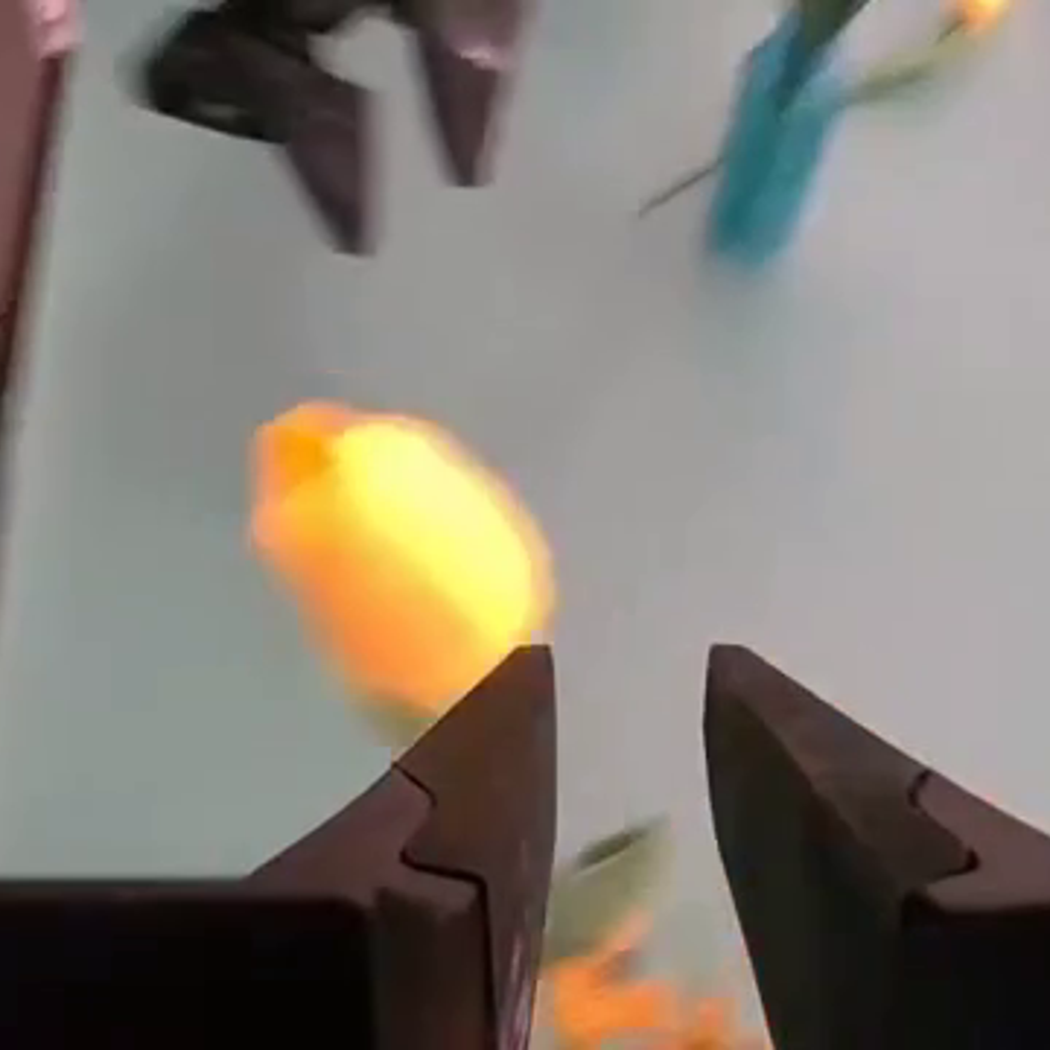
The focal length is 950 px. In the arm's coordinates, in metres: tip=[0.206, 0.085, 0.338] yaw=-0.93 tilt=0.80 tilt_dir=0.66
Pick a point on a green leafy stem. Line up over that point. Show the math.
Green leafy stem: at (605, 873)
Where the gripper would land: (586, 901)
Offset right in the image ~ 0.009 m
Offset up in the image ~ 0.012 m
Image right, in the arm's axes = (cos(yaw), sin(yaw)) = (cos(-0.93), sin(-0.93)) = (0.598, -0.802)
Image up, in the arm's axes = (-sin(yaw), cos(yaw)) = (0.802, 0.598)
Move = offset right * image right + offset up * image up = 0.009 * (0.598, -0.802) + 0.012 * (0.802, 0.598) = (0.015, 0.000) m
Target = tip + move = (0.206, 0.085) + (0.015, 0.000) = (0.221, 0.085) m
Length of the move = sqrt(0.015**2 + 0.000**2) = 0.015 m
Lined up already (within 0.02 m)? 0.015 < 0.02, so yes
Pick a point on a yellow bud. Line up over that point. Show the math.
Yellow bud: at (401, 555)
Where the gripper would land: (586, 901)
Offset right in the image ~ -0.030 m
Offset up in the image ~ 0.019 m
Image right, in the arm's axes = (cos(yaw), sin(yaw)) = (cos(-0.93), sin(-0.93)) = (0.598, -0.802)
Image up, in the arm's axes = (-sin(yaw), cos(yaw)) = (0.802, 0.598)
Move = offset right * image right + offset up * image up = -0.030 * (0.598, -0.802) + 0.019 * (0.802, 0.598) = (-0.003, 0.035) m
Target = tip + move = (0.206, 0.085) + (-0.003, 0.035) = (0.203, 0.120) m
Length of the move = sqrt((-0.003)**2 + 0.035**2) = 0.035 m
Lined up already (within 0.02 m)? 0.035 >= 0.02, so no
